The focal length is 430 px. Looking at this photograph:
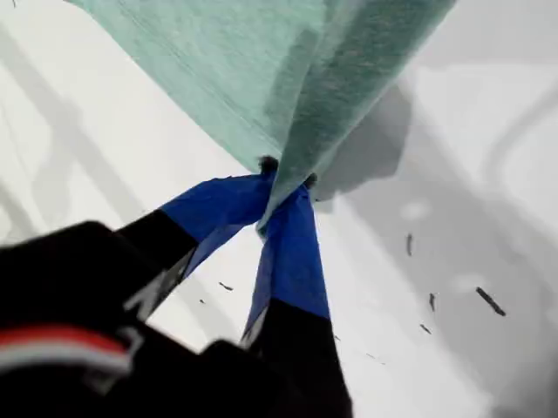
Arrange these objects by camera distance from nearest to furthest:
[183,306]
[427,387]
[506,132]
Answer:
[506,132], [427,387], [183,306]

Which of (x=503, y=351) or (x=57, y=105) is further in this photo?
(x=57, y=105)

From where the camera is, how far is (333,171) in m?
0.21

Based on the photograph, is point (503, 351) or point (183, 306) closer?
point (503, 351)

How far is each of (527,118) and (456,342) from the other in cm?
11.4

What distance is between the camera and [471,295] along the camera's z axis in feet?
0.66

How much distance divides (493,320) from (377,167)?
0.295 feet

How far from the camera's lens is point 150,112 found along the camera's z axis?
0.26 m

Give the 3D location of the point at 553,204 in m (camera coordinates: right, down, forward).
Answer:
(0.108, -0.002, 0.169)

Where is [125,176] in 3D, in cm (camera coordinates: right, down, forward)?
(-10.6, -2.4, 30.2)

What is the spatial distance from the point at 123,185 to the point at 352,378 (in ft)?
0.67

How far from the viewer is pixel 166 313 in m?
0.34

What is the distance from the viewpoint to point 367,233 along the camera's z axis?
21.4cm

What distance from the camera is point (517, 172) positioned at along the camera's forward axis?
0.17 meters

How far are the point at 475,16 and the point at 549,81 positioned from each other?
3.5cm

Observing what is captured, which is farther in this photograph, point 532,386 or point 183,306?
point 183,306

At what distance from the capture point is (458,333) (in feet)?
0.70

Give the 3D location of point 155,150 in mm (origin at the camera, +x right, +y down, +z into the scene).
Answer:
(-77, -38, 275)

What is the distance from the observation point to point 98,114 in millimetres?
292

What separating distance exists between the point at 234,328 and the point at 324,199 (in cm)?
13.4

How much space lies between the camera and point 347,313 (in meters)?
0.24

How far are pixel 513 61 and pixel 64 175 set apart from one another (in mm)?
322

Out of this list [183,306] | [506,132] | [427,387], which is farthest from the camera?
[183,306]
